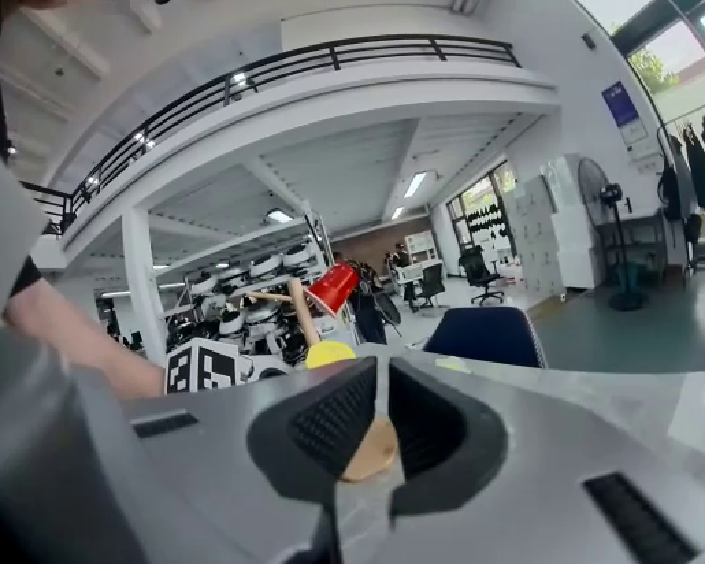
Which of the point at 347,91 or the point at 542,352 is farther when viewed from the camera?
the point at 347,91

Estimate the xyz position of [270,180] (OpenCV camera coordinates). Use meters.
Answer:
(-1.138, -1.323, 2.510)

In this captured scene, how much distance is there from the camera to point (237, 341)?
180.7 cm

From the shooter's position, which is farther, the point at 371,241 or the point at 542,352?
the point at 371,241

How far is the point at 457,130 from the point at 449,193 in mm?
2405

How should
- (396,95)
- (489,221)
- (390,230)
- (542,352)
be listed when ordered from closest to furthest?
1. (542,352)
2. (396,95)
3. (489,221)
4. (390,230)

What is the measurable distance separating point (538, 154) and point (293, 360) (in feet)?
13.892

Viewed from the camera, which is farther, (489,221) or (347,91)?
(489,221)

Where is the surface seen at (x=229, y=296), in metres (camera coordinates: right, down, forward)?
(-1.104, 0.145, 1.769)

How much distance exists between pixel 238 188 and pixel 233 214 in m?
0.939

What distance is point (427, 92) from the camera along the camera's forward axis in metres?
1.385

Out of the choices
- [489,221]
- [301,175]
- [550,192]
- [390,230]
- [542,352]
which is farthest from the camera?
[390,230]

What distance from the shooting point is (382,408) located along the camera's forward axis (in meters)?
0.450

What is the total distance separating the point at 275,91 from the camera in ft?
4.540

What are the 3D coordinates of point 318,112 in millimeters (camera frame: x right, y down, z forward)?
(-361, -1471, 1478)

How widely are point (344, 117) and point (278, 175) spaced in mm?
1598

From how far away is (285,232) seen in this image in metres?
1.916

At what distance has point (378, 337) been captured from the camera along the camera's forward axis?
2.418 m

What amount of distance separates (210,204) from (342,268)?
11.908ft

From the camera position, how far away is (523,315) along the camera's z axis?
0.439 m

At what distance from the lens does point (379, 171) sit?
11.065ft

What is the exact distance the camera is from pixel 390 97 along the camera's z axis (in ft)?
4.658

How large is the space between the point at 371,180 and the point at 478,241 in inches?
128.91
